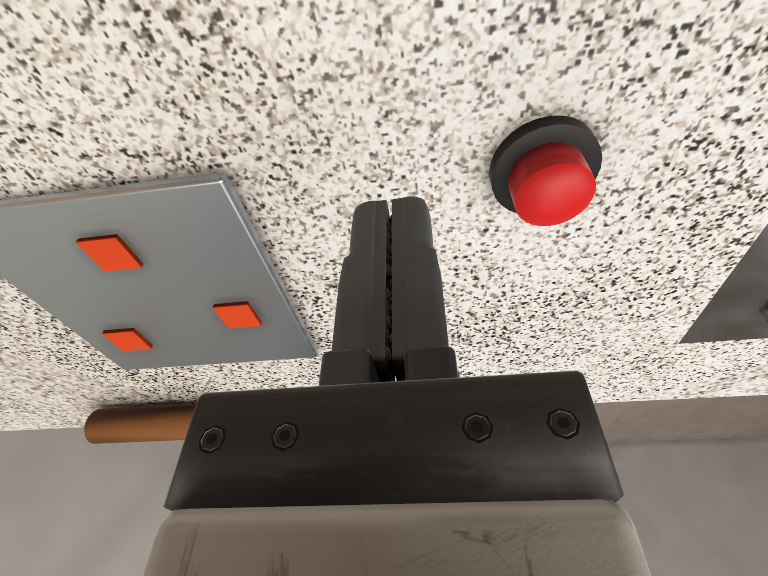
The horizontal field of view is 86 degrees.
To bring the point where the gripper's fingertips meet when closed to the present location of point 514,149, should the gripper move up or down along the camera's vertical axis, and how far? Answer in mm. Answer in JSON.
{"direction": "up", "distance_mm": 43}

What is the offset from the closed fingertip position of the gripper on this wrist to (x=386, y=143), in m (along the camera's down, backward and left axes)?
(-0.049, -0.070, 0.002)

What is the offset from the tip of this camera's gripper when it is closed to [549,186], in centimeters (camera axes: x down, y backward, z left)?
(-2.3, -5.1, -7.0)

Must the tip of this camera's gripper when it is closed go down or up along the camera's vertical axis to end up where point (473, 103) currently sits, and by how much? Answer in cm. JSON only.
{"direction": "up", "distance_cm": 6.1}

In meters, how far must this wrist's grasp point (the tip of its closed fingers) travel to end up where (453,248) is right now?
0.131

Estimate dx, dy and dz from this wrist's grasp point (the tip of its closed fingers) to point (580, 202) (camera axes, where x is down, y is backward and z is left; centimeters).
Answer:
(-1.7, -5.8, -8.7)

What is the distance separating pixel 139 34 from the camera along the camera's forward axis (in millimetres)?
164

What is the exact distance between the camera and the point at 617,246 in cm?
24.9

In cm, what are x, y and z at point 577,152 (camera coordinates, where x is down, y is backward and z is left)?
(-6.1, -18.5, -8.8)

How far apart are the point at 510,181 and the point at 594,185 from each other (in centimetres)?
3.7

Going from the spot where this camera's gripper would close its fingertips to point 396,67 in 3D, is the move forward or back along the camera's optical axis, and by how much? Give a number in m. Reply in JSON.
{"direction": "forward", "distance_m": 0.043}

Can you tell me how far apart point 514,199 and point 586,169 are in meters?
0.032

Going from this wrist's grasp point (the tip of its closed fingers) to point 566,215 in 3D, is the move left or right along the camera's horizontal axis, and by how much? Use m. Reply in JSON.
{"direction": "right", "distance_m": 0.083}

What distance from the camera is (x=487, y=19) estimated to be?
15.8 cm

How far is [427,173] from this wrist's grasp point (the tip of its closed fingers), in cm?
9.3

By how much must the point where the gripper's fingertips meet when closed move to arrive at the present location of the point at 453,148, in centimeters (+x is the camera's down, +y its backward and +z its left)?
(-4.7, -7.2, -3.1)

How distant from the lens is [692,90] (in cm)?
17.7

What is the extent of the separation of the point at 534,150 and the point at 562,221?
0.119ft

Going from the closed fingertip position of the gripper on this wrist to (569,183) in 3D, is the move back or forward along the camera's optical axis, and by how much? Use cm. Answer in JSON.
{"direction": "forward", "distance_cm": 5.0}

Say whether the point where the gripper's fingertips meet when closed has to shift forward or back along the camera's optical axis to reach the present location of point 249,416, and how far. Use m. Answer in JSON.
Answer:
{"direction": "back", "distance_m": 0.057}
